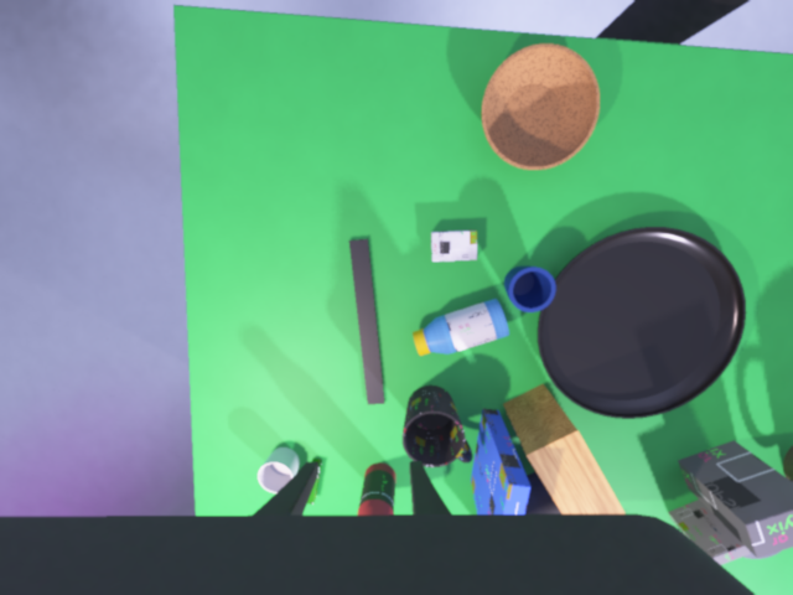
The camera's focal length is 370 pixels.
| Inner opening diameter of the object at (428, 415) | 0.066 m |
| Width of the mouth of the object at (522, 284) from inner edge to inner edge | 0.041 m |
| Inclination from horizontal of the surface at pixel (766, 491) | 90 degrees |
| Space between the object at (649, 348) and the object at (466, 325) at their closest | 0.037 m |
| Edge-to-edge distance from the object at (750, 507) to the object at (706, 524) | 0.023 m |
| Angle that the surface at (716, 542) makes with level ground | 90 degrees |
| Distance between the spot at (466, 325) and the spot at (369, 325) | 0.121 m |
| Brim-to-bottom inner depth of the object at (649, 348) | 0.014 m |
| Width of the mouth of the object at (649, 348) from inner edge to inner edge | 0.230 m |
